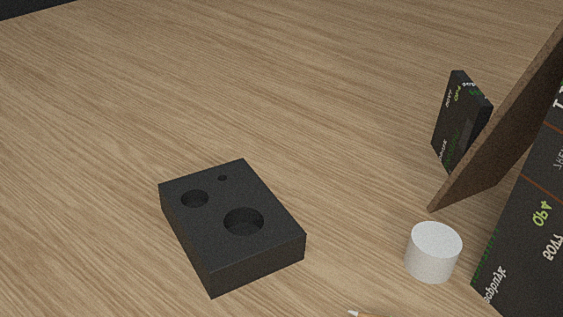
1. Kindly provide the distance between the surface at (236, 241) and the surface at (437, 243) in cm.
10.5
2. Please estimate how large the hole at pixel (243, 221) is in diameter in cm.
2.2
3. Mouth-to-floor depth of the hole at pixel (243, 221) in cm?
1.2
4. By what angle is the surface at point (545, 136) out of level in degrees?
90
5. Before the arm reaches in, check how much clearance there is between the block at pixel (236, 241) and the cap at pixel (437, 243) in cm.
5.5
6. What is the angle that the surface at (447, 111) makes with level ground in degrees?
90
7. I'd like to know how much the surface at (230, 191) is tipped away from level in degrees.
0
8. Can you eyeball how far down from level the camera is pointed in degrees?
37
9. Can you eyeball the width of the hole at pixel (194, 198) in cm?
1.5
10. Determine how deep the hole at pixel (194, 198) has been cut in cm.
0.9
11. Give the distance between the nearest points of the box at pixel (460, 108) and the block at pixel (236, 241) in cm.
12.4
